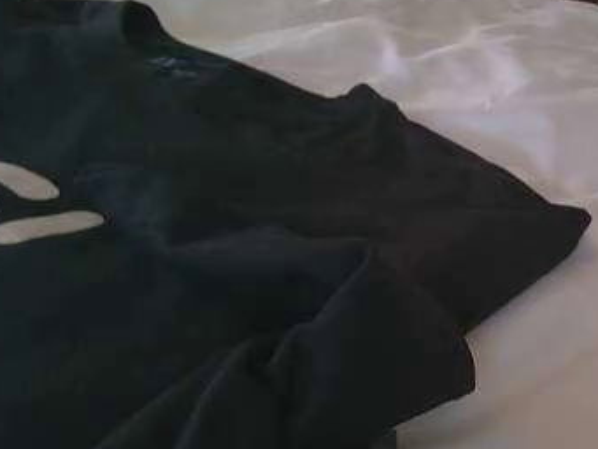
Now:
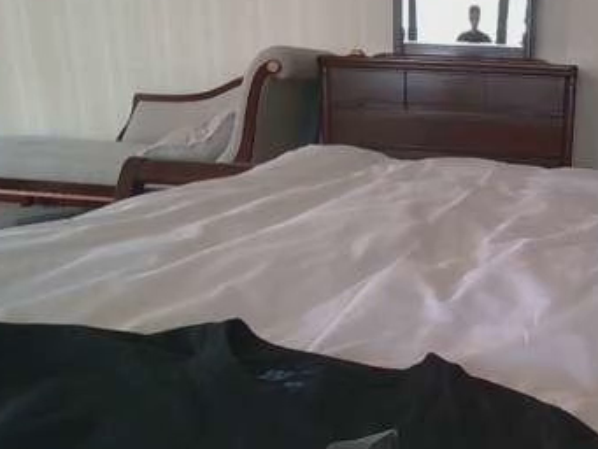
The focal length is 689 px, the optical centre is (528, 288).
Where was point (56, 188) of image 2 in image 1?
out of view
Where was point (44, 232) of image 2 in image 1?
out of view
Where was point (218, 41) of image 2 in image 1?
out of view
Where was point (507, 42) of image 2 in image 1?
out of view
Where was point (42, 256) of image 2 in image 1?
out of view
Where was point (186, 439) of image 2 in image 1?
[16, 85]
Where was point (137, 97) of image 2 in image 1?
out of view
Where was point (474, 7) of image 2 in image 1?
out of view
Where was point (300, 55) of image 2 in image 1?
out of view
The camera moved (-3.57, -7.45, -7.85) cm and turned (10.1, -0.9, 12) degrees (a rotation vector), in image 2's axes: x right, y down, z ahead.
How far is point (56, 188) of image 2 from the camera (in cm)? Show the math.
Match in image 1: out of view, so can't triangulate
Depth by eye ≈ 297.3 cm
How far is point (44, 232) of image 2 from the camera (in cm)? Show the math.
Match in image 1: out of view, so can't triangulate
Depth by eye ≈ 75.3 cm
